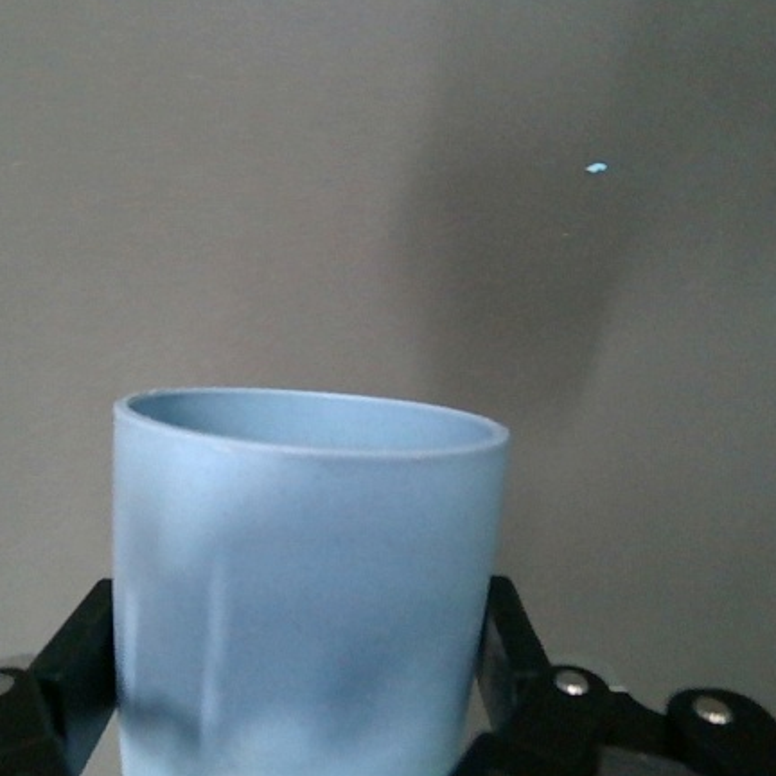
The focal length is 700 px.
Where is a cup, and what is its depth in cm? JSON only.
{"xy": [304, 534], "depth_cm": 10.6}
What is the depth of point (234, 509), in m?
0.106
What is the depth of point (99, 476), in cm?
31.8
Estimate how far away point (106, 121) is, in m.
0.285
